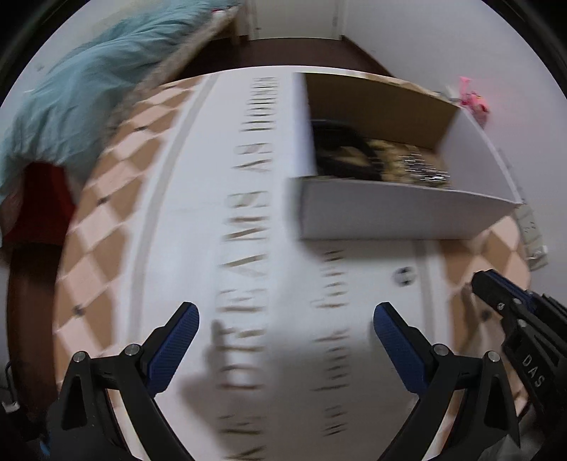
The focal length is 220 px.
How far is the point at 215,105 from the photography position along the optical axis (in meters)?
0.230

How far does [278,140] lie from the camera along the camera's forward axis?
0.198m

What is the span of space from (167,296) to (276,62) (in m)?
1.668

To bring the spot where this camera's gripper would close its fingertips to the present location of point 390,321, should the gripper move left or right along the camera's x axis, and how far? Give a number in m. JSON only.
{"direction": "right", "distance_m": 0.052}

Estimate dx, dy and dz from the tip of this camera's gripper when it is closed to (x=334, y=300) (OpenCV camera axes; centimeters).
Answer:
(3.4, 0.6, 1.0)

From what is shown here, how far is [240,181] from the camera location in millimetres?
179

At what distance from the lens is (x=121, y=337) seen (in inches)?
4.94

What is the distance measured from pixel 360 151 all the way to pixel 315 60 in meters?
1.624

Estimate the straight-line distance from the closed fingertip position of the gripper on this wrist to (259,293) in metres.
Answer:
0.020

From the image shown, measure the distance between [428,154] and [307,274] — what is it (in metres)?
0.197

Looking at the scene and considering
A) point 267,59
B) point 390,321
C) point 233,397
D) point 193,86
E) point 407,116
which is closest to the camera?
point 390,321

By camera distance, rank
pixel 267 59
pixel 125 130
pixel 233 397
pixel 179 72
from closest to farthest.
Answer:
pixel 233 397, pixel 125 130, pixel 179 72, pixel 267 59

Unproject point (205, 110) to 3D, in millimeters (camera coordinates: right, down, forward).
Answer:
(-101, -165, 227)

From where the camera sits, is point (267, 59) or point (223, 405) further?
point (267, 59)

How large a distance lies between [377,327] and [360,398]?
6.0 cm

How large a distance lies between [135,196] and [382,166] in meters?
0.234

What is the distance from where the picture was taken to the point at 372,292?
142mm

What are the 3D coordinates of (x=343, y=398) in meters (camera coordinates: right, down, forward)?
(0.040, 0.105, 0.113)

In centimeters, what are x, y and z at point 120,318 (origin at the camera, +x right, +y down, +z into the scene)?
(-13.3, 6.3, 13.2)

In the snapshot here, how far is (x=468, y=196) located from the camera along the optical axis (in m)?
0.093

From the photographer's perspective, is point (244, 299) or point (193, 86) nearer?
point (244, 299)

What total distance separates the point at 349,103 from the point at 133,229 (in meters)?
0.226

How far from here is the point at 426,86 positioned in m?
0.731

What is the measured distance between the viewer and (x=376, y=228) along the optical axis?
138 mm

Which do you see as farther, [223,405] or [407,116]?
[407,116]

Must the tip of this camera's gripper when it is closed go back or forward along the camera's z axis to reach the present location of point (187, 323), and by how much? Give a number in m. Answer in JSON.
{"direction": "back", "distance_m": 0.032}

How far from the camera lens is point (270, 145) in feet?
0.643
